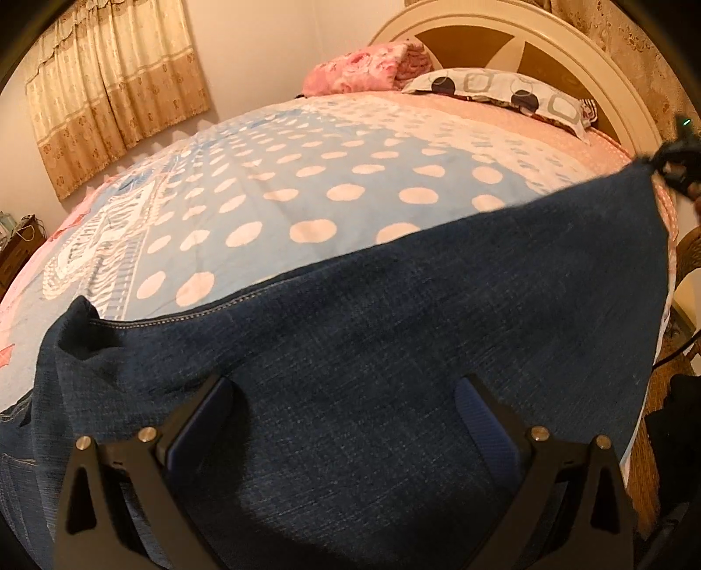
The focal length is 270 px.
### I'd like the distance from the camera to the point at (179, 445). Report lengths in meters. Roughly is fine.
Around 0.06 m

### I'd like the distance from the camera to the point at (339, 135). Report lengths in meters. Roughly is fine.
Around 0.37 m

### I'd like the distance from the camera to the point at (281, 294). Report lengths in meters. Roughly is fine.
Around 0.12 m

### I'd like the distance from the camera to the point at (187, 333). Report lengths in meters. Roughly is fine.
Around 0.12 m

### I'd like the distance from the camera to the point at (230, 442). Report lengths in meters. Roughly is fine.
Around 0.09 m

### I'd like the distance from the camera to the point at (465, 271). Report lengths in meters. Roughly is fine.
Around 0.13 m

